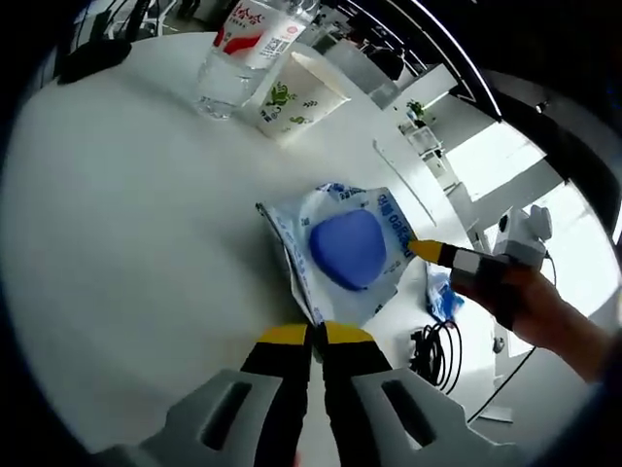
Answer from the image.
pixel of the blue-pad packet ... <348, 251>
